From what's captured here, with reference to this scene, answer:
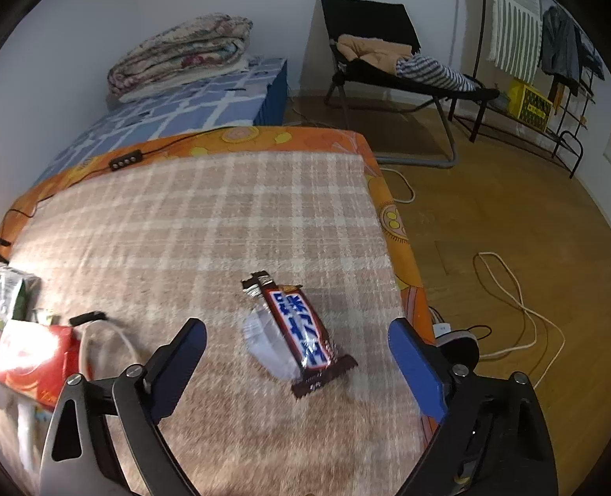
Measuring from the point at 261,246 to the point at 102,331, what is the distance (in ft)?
0.549

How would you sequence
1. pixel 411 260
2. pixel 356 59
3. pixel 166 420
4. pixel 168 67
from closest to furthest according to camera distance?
pixel 166 420, pixel 411 260, pixel 356 59, pixel 168 67

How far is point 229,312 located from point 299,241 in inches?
3.34

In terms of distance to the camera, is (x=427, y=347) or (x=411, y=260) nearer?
(x=427, y=347)

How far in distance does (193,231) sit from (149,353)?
121 millimetres

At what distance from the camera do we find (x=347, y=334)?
0.161 m

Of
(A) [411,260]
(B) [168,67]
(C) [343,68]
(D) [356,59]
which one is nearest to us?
(A) [411,260]

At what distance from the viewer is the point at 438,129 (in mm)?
1118

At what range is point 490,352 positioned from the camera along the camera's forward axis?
0.411 metres

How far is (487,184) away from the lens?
32.17 inches

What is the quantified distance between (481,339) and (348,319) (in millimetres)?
504

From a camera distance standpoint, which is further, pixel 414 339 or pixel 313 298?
pixel 313 298

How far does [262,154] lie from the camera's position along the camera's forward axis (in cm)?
27.5

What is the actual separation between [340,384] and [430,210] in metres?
0.699

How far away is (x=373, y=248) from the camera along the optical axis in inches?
8.19

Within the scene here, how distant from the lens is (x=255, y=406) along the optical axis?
0.420 ft

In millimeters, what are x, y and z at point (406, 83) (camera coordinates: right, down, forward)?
(317, -512, 571)

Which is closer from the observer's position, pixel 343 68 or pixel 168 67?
pixel 343 68

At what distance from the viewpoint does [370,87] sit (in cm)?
133.2

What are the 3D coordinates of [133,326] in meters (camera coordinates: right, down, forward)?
(-0.140, 0.064, 0.152)

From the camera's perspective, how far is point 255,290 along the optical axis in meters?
0.153

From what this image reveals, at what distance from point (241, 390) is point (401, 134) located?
122.3cm

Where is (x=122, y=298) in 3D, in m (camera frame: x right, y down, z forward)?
(-0.163, 0.044, 0.166)
